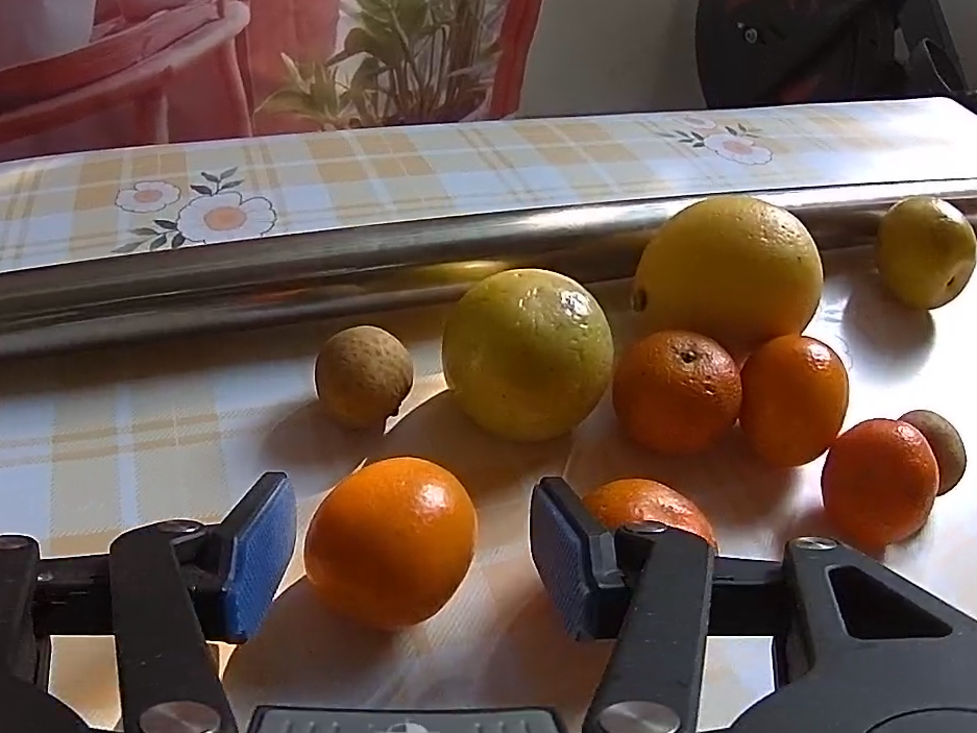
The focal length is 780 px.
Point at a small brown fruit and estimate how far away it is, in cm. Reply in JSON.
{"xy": [362, 371], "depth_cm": 20.6}
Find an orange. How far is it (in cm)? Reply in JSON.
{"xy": [391, 536], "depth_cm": 15.6}
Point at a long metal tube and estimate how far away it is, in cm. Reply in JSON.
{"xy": [339, 272], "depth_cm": 23.8}
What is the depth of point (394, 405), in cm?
21.1
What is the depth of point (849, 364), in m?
0.253
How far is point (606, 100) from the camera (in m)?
1.488
